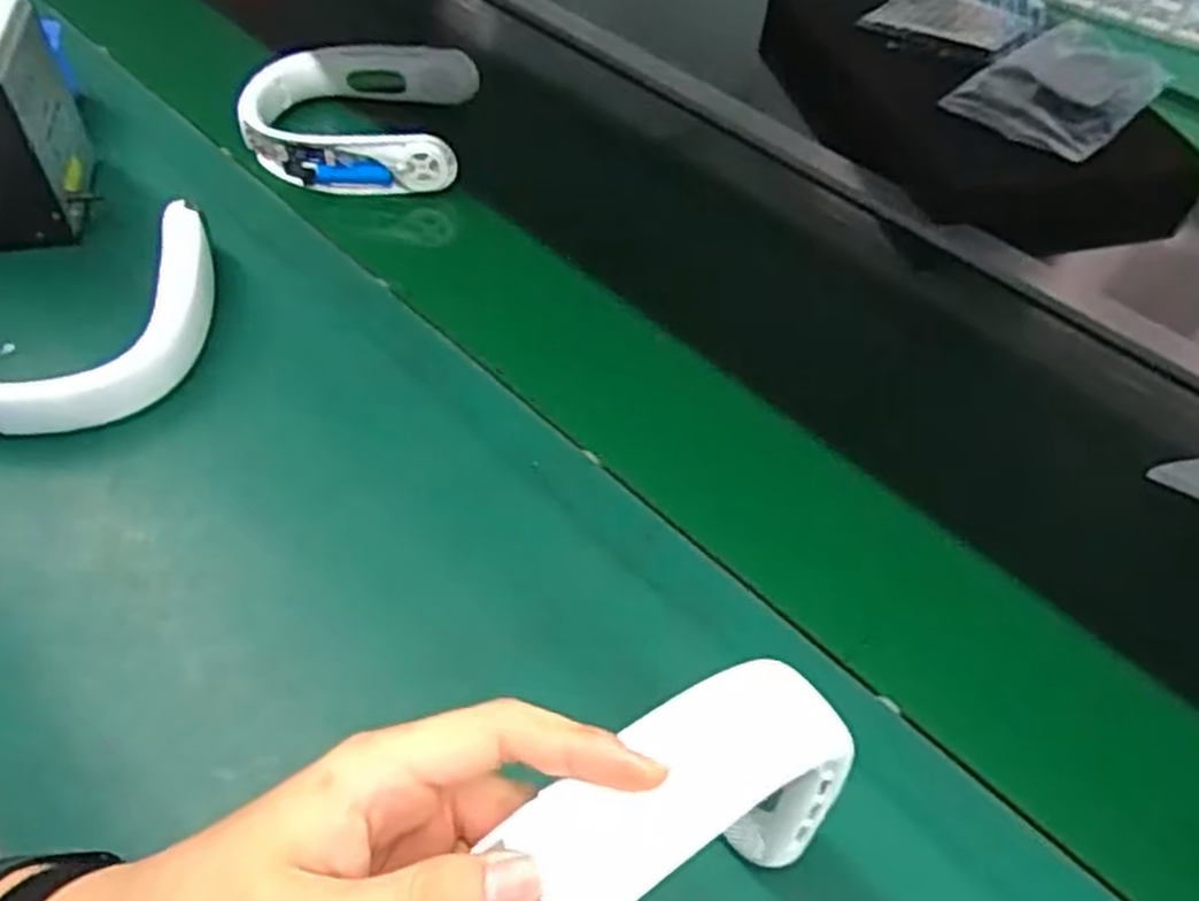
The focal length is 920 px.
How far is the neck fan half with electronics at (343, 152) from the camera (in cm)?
83.2
